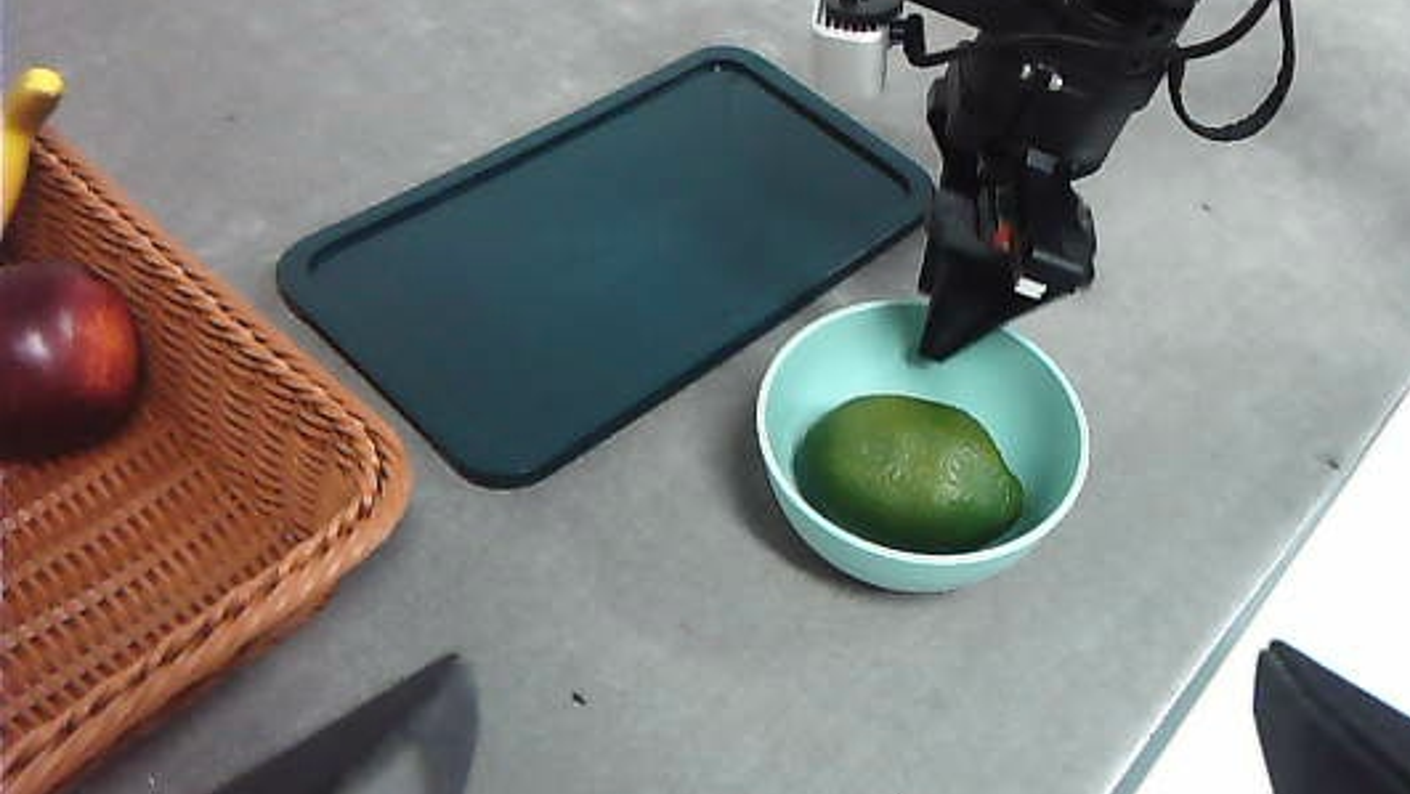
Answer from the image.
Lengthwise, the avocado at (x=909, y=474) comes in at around 85 mm.
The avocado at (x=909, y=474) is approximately 58 mm in width.
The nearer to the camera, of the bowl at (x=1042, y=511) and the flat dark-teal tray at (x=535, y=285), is the bowl.
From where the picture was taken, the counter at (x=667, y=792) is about 393 mm away.
